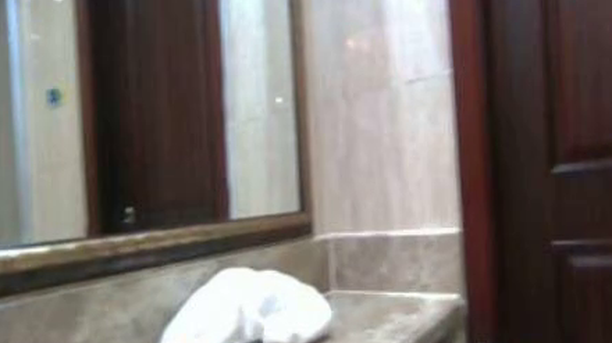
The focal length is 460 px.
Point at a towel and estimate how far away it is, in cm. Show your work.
Location: (246, 314)
Opposite edges: (166, 326), (325, 298)
Size in pixels = √((325 - 166)² + (326 - 298)²) = 161 px
Actual size ≈ 28.8 cm
Distance from the camera = focal length × actual size / size in pixels = 460 × 28.8 / 161 = 82.3 cm
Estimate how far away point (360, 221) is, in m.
1.255
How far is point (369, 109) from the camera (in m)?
1.243
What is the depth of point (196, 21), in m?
1.659
